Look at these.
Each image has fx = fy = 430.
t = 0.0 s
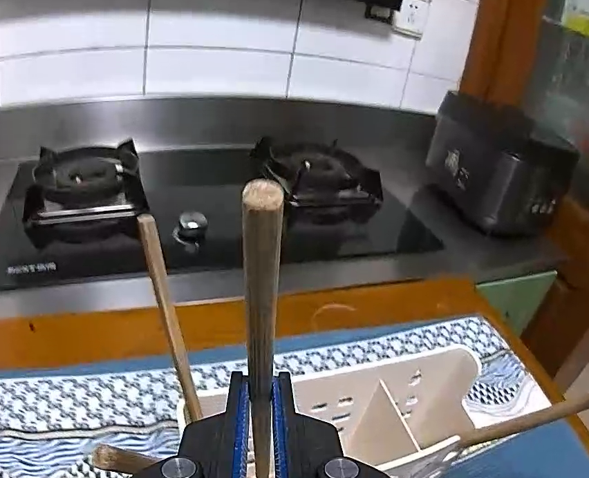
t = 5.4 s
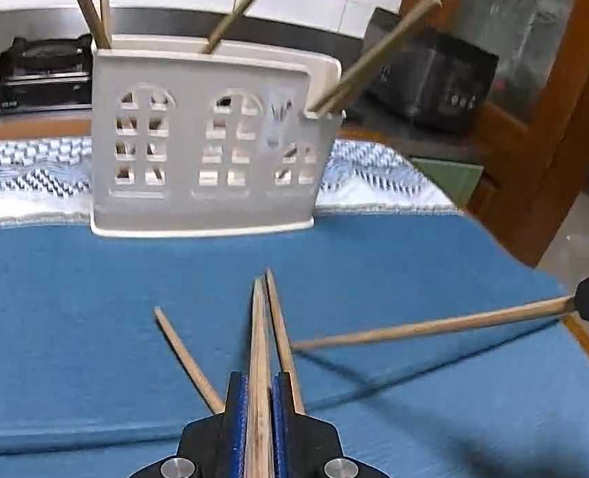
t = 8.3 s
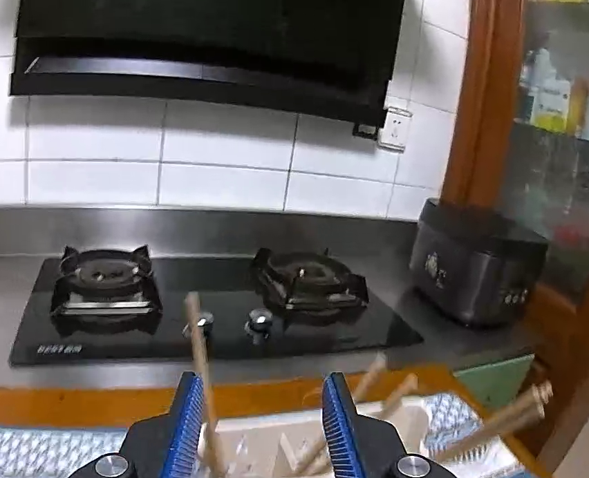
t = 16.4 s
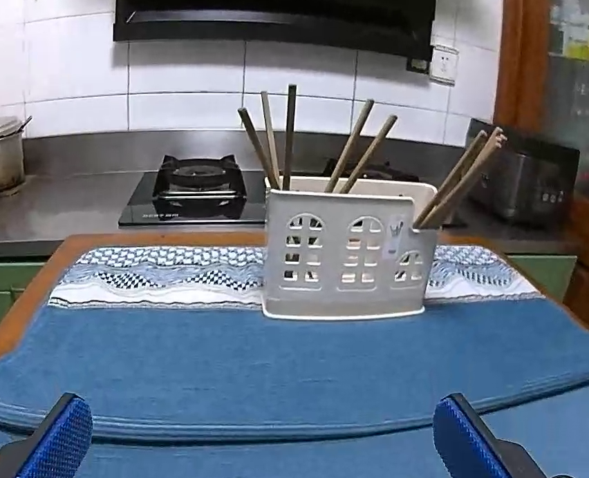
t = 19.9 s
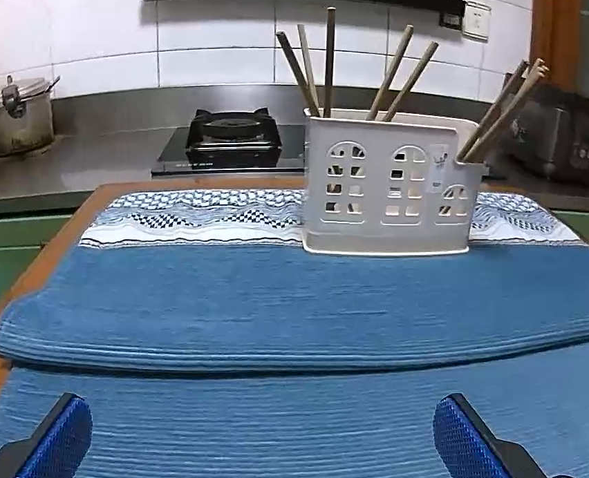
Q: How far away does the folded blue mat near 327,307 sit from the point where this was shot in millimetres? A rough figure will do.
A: 360 mm
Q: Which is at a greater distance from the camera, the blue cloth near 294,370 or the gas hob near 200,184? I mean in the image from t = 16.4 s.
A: the gas hob
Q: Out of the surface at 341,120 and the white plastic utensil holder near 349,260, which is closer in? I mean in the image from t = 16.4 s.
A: the white plastic utensil holder near 349,260
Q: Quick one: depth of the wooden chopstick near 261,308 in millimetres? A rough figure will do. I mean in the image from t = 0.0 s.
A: 93 mm
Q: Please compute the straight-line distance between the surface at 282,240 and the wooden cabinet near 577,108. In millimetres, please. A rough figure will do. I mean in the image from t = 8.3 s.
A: 878 mm
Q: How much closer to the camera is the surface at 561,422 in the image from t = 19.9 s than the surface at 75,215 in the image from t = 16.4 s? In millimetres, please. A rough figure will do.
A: 547 mm
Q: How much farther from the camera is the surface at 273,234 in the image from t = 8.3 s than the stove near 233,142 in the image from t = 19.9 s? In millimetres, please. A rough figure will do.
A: 186 mm
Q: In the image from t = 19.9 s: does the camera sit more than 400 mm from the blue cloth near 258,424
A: nope
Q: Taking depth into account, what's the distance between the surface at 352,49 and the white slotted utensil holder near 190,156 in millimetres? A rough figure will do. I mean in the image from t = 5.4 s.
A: 1067 mm
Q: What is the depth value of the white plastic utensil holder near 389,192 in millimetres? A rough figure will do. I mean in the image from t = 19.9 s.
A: 421 mm
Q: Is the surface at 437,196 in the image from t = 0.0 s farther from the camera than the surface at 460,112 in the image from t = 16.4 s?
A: nope
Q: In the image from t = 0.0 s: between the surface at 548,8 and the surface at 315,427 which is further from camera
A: the surface at 548,8
